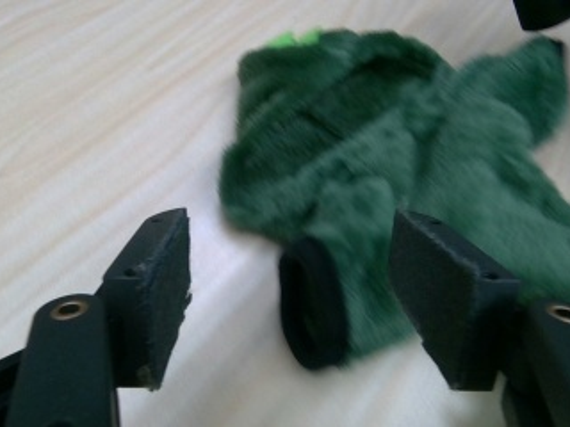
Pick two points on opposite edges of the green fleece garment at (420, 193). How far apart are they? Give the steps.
True size ≈ 13.6 cm
Edge pixels: (224, 205), (554, 185)
Size in the image = √((554 - 224)² + (205 - 185)²) = 331 px
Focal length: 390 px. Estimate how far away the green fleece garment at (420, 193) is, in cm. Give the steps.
Depth = focal length × true size / size in the image = 390 × 13.6 / 331 = 16.0 cm
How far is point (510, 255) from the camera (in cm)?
13.4
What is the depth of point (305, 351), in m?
0.146
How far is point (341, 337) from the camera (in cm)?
13.4
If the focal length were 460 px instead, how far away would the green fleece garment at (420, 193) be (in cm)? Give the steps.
Depth = focal length × true size / size in the image = 460 × 13.6 / 331 = 18.9 cm
